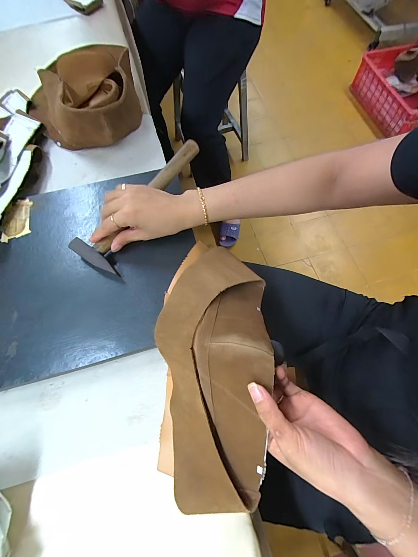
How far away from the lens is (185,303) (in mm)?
313

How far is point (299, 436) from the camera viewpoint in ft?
0.725

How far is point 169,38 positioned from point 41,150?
0.768 meters

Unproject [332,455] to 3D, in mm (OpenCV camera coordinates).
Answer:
(106, 152, 214)

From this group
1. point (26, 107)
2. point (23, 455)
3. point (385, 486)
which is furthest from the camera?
point (26, 107)

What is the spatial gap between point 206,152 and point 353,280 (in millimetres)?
834

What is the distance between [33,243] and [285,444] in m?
0.434

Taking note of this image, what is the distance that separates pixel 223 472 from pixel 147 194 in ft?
1.112

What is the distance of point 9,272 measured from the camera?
0.372 meters

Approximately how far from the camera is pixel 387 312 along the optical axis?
0.438 m

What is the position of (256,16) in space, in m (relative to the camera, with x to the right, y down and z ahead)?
(0.164, -0.900, 0.857)

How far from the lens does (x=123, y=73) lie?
0.481 m

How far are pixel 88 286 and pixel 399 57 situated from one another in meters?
2.194

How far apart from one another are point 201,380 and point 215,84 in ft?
3.654

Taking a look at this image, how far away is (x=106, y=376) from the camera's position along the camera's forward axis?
1.098 feet

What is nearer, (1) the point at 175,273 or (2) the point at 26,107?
(1) the point at 175,273

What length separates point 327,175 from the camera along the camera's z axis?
0.318m

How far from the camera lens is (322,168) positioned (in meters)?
0.320

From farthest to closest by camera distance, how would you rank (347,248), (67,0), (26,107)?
(347,248) → (67,0) → (26,107)

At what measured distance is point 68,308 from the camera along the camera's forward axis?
350 mm

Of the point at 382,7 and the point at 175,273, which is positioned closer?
the point at 175,273

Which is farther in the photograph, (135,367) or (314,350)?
(314,350)

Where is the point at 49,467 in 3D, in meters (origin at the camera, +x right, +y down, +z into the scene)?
(-0.189, 0.223, 0.295)
